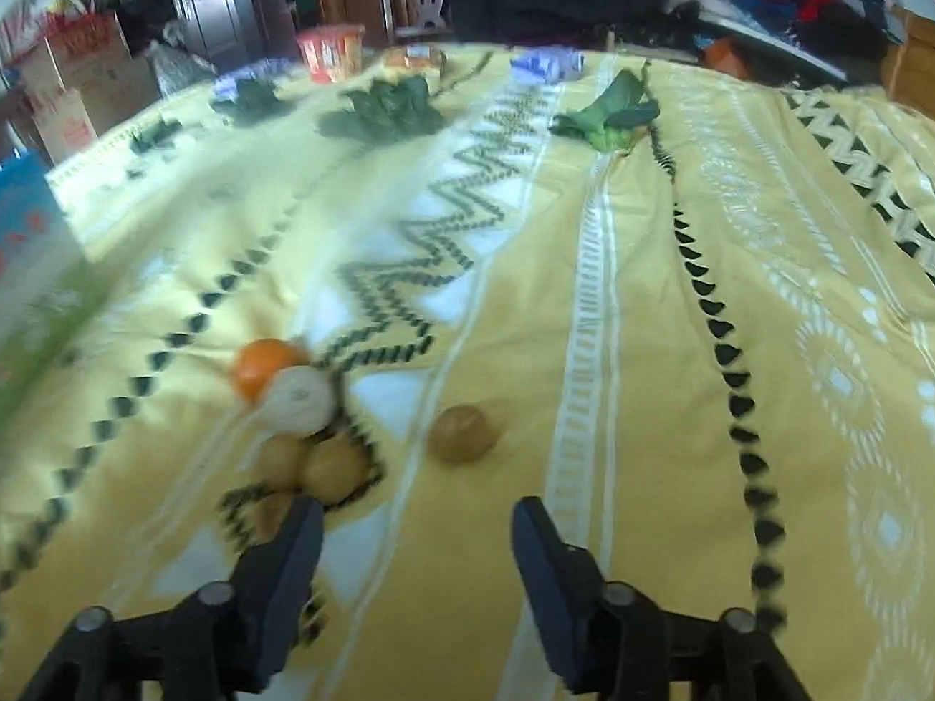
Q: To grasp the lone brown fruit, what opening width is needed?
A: 27 millimeters
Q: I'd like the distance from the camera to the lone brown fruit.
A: 168 millimeters
